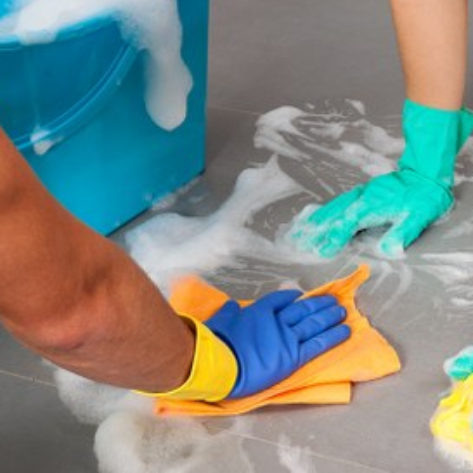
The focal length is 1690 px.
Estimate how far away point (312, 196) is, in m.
2.045
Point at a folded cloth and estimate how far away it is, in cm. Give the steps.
Pixel: (309, 376)
Opposite edges: (156, 401), (395, 354)
Apparent size = sqrt((395 - 156)^2 + (401 - 354)^2) = 244 px
Real size ≈ 24.7 cm
Distance from the camera = focal length * real size / apparent size = 1690 * 24.7 / 244 = 171.1 cm
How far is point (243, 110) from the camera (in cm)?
226.2
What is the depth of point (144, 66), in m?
1.912
